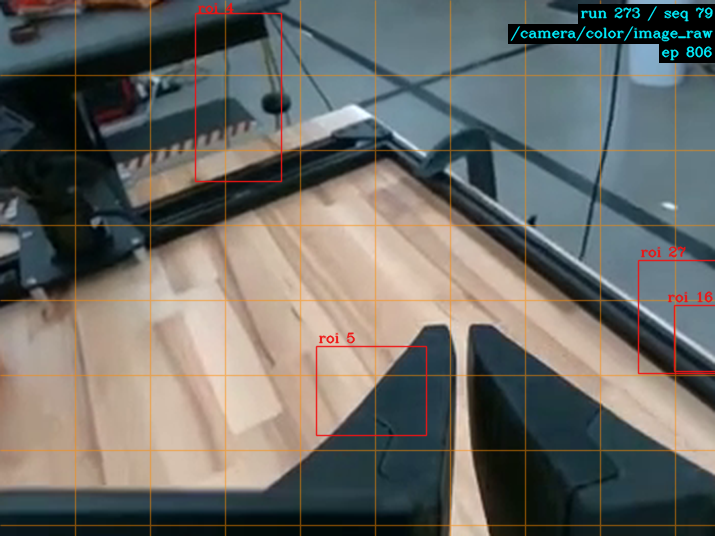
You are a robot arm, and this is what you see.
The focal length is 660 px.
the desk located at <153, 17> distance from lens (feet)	3.3
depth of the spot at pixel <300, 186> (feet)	2.6
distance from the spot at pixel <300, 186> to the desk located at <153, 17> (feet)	1.4
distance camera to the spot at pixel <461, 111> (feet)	9.7
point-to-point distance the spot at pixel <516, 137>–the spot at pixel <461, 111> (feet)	1.3
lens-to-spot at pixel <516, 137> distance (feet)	8.8
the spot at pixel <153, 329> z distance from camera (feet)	2.1
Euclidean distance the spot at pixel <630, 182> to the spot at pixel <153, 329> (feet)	6.7
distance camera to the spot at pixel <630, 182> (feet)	7.4
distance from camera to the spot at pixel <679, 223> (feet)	6.6
